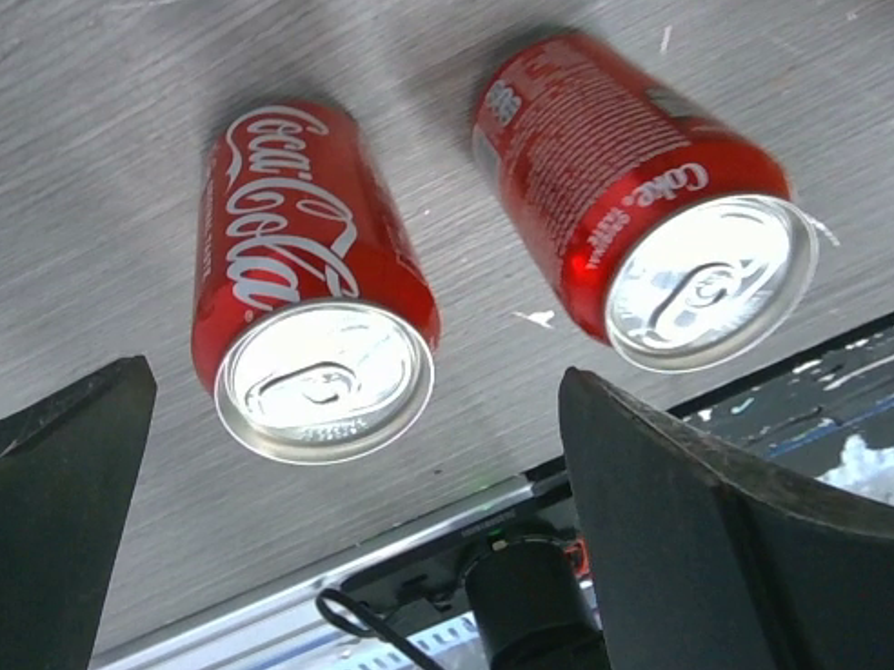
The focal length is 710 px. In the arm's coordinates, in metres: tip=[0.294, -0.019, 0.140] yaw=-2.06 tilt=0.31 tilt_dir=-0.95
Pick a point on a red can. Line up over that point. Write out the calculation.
Red can: pixel (317, 318)
Going straight down, the gripper lands at: (344, 320)
Offset right in the picture ≈ -0.006 m
Offset up in the picture ≈ 0.003 m
Picture right, in the arm's axes = (cos(yaw), sin(yaw)) = (cos(-2.06), sin(-2.06)) = (-0.470, -0.883)
Picture up, in the arm's axes = (-sin(yaw), cos(yaw)) = (0.883, -0.470)
Move = offset right × picture right + offset up × picture up = -0.006 × (-0.470, -0.883) + 0.003 × (0.883, -0.470) = (0.005, 0.004) m
Goal = tip + move = (0.294, -0.019) + (0.005, 0.004) = (0.299, -0.015) m
Distance to move = √(0.005² + 0.004²) = 0.006 m
Lined up to begin with (within 0.02 m)? 0.006 < 0.02, so yes
